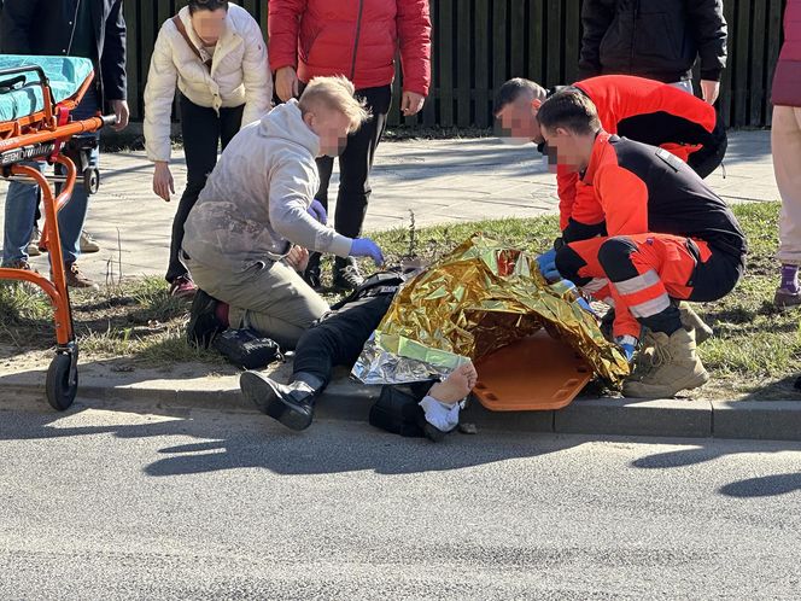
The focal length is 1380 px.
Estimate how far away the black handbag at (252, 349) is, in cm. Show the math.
Endpoints: (217, 334), (278, 360)
True size: about 28.6 cm
Apparent size = sqrt((278 - 217)^2 + (360 - 334)^2) = 66 px
Distance = focal length * true size / apparent size = 1380 * 28.6 / 66 = 598.0 cm
